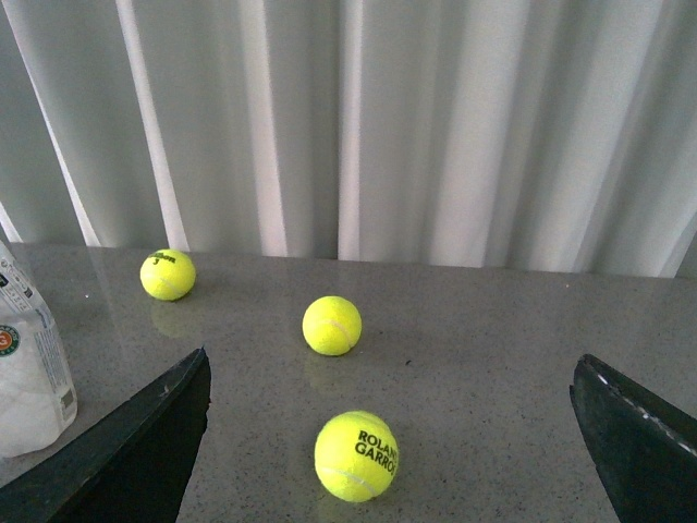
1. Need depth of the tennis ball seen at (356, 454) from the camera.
32.3 centimetres.
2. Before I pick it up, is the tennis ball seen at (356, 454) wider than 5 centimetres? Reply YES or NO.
YES.
